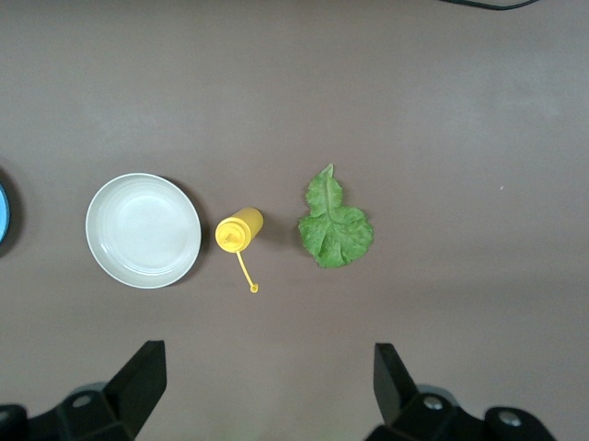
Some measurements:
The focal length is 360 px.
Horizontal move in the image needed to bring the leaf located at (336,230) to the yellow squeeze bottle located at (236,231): left.
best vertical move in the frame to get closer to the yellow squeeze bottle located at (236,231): up
